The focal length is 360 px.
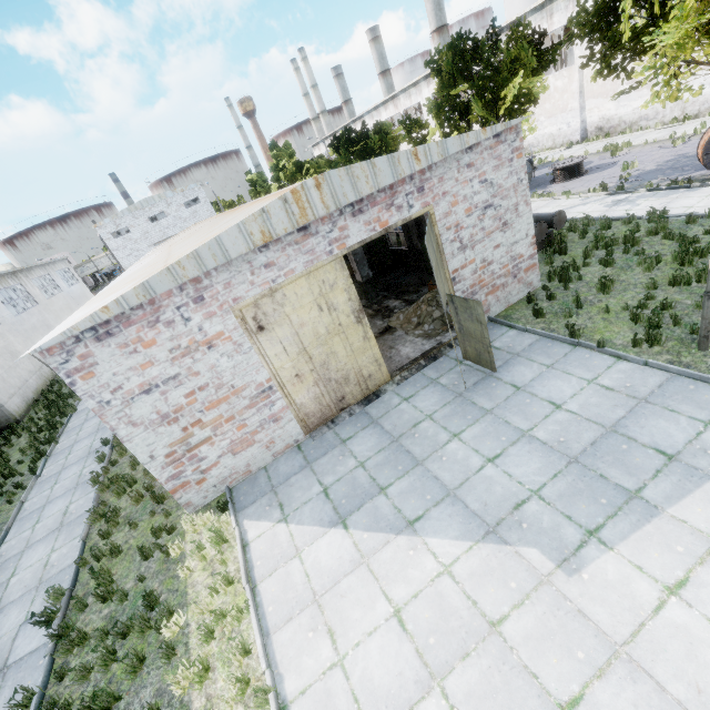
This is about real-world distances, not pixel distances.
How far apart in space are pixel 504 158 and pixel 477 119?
33.9 ft

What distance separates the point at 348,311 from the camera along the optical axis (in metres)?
9.12

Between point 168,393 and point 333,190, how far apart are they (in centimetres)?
576

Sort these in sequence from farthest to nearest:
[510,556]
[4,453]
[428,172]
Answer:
[4,453]
[428,172]
[510,556]

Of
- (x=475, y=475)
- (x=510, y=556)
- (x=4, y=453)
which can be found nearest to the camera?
(x=510, y=556)

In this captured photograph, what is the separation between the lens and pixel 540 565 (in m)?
5.21

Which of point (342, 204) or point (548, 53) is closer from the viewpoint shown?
point (342, 204)

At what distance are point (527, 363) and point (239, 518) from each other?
7.93 metres

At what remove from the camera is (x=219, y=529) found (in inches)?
306

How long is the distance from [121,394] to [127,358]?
2.58 feet

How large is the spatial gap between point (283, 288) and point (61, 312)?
37791 mm

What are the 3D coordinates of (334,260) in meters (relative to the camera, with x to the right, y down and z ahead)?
(-0.49, -2.29, 8.55)

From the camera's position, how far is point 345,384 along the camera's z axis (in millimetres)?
9742

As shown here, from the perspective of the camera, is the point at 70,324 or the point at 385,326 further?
the point at 385,326

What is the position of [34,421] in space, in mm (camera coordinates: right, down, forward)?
(-17102, 3527, 18969)

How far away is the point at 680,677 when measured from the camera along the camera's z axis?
12.7ft

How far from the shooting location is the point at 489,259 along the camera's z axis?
35.0ft

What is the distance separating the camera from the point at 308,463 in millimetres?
8859

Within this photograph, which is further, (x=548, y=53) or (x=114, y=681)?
(x=548, y=53)

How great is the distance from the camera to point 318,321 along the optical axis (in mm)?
8844

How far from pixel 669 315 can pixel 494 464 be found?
5843 millimetres

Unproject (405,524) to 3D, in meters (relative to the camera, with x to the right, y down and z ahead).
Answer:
(0.93, 3.12, 6.54)

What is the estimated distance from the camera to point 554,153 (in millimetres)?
29234
